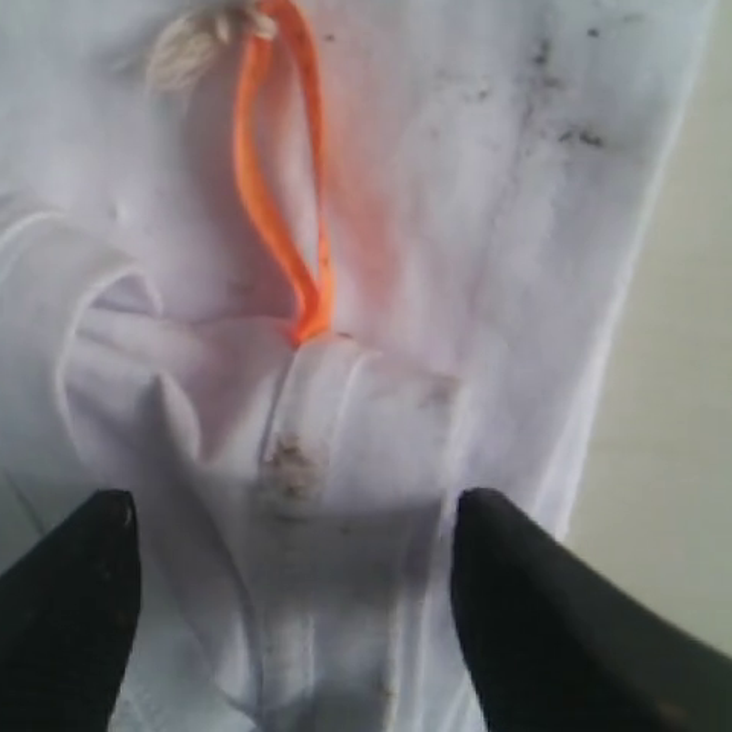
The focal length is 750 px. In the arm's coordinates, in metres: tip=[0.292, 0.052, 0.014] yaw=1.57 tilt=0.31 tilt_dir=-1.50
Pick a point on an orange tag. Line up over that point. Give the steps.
Orange tag: at (293, 183)
Where the gripper would land: (300, 548)
Gap right in the picture ≈ -0.010 m
Gap up in the picture ≈ 0.053 m
Picture right, in the arm's axes = (cos(yaw), sin(yaw)) = (cos(1.57), sin(1.57)) = (0.001, 1.000)
Picture up, in the arm's axes = (-sin(yaw), cos(yaw)) = (-1.000, 0.001)
Move = gap right · picture right + gap up · picture up = -0.010 · (0.001, 1.000) + 0.053 · (-1.000, 0.001) = (-0.053, -0.010) m
Goal = tip + move = (0.292, 0.052) + (-0.053, -0.010) = (0.239, 0.042) m
Length of the move = √((-0.053)² + (-0.010)²) = 0.054 m
Already lined up (within 0.02 m)? 0.054 ≥ 0.02, so no
